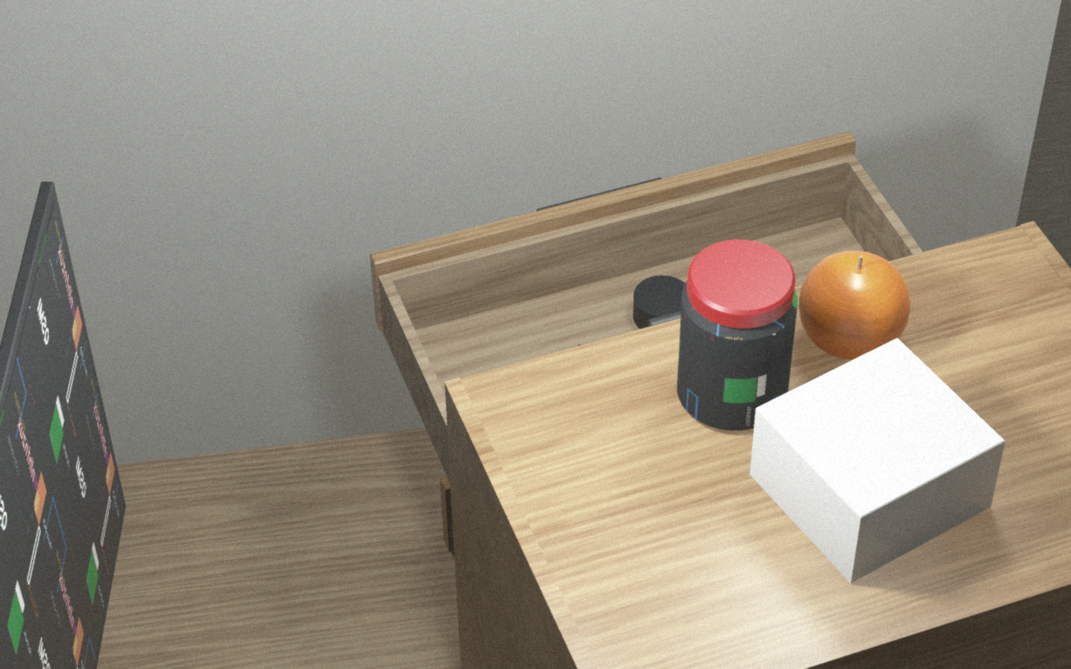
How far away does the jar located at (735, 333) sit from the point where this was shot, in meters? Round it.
1.3 metres
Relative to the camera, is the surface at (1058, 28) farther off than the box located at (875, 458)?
yes
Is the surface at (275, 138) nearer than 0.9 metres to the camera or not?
no
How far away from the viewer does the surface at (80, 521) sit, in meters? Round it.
1.4 metres
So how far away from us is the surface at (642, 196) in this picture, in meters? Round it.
1.6 metres
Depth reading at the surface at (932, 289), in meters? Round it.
1.4 metres
